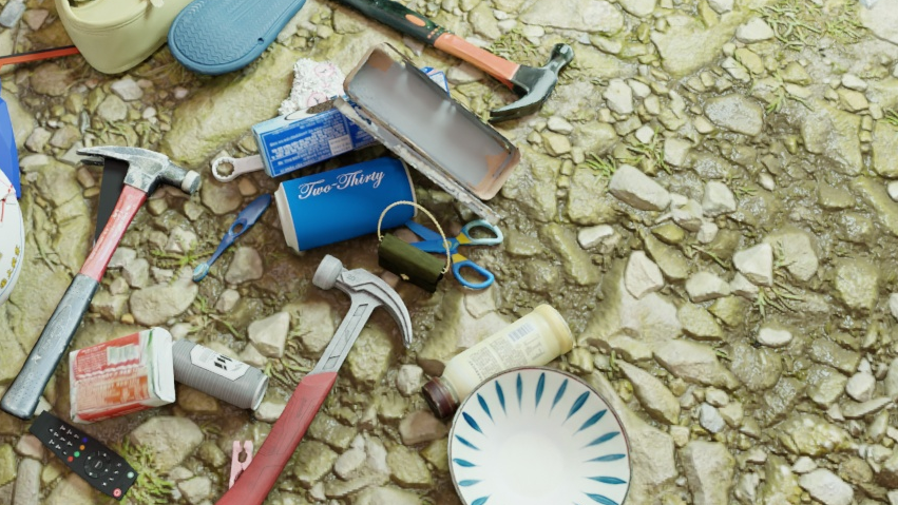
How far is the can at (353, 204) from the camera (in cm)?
107.2
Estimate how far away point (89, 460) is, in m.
0.991
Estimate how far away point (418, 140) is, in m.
1.001
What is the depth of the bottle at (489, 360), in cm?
100.8
